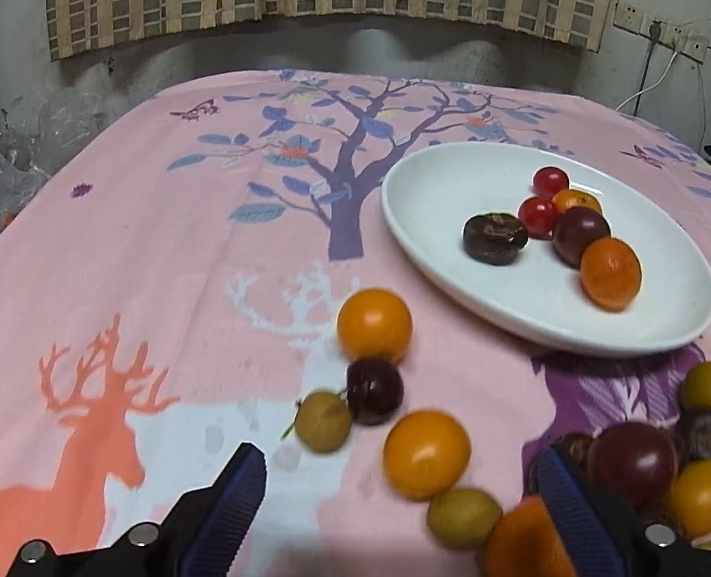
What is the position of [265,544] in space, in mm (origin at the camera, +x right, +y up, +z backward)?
(-38, -99, -143)

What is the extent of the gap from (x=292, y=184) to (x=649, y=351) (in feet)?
0.972

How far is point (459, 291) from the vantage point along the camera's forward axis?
0.209 m

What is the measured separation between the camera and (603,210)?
1.084 feet

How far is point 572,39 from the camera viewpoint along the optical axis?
77.8 centimetres

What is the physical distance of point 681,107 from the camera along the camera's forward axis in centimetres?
91.0

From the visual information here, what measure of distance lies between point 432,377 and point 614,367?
110mm

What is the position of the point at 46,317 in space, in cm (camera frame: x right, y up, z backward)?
(-21.0, -1.1, -22.9)

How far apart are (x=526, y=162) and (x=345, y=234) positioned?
0.197 metres

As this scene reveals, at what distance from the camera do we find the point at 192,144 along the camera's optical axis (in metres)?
0.417

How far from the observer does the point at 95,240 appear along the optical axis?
0.290m

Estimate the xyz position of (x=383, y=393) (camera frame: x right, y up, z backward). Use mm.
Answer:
(12, -45, -176)

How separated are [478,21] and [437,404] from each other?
1.002 metres

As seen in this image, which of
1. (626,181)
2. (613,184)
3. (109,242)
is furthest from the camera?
(626,181)

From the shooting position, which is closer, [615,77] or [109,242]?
[109,242]

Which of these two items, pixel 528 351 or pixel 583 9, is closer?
pixel 528 351

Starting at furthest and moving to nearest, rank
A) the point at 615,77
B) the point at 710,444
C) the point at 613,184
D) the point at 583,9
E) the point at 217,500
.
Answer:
1. the point at 615,77
2. the point at 583,9
3. the point at 613,184
4. the point at 710,444
5. the point at 217,500

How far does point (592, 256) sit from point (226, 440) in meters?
0.230

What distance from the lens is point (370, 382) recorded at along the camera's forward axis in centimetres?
17.7

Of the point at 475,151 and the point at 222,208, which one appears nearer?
the point at 222,208

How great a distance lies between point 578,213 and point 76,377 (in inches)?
12.89

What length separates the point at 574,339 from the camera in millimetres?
180

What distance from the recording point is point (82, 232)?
0.298 m
